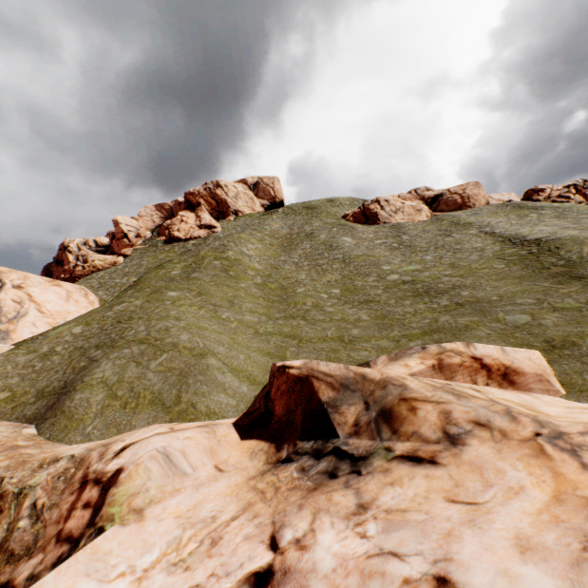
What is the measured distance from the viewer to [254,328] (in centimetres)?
2167

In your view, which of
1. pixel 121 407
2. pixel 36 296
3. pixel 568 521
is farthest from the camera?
pixel 36 296

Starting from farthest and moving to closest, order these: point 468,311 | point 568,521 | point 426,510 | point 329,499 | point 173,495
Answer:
point 468,311, point 173,495, point 329,499, point 426,510, point 568,521

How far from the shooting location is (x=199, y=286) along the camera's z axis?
91.0 ft

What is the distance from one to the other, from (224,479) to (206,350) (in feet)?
28.4

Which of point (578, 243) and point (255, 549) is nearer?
point (255, 549)

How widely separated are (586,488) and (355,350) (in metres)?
13.1

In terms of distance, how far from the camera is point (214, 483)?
8.08 metres

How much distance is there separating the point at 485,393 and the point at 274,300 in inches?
800

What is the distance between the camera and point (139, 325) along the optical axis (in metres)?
19.5

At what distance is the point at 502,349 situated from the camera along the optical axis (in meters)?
11.7

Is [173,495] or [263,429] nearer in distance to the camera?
[173,495]

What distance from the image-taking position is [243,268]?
3428cm

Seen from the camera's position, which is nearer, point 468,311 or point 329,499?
point 329,499

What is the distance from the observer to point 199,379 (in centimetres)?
1407

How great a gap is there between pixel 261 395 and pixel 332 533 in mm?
7643

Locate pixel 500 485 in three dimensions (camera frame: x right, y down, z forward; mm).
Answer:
(3621, 3372, 5337)

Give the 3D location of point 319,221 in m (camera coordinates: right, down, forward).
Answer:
(5.33, -15.11, 63.71)

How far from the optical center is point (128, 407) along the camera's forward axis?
12.7m

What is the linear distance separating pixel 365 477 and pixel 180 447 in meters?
5.31

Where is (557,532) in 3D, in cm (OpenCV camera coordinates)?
(334, 302, 385)

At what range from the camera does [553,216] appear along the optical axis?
35946 mm

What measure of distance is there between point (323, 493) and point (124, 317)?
19.7m
